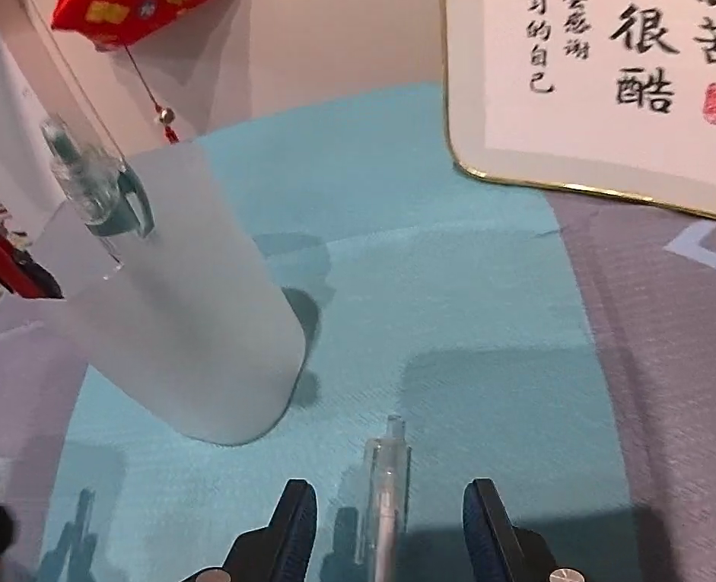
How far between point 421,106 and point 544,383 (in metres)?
0.225

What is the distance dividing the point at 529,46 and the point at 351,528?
22.0 centimetres

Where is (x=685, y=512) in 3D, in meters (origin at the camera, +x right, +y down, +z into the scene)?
(0.103, 0.066, 0.108)

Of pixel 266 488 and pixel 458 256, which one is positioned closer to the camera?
pixel 266 488

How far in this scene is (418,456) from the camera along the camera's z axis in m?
0.149

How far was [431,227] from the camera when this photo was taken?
221mm

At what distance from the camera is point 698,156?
6.79 inches

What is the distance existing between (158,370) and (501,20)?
21.0cm

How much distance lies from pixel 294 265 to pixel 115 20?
0.366 metres

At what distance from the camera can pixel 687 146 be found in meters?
0.174

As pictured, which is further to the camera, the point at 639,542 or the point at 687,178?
the point at 687,178

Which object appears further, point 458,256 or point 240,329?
point 458,256

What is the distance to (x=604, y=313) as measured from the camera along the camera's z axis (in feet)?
0.542

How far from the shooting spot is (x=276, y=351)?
166mm

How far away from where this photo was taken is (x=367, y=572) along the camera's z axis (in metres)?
0.126

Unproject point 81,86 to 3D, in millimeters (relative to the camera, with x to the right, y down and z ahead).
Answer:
(-397, -311, 546)

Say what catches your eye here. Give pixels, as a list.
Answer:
- clear pen [385,498]

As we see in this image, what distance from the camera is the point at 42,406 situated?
22.0cm
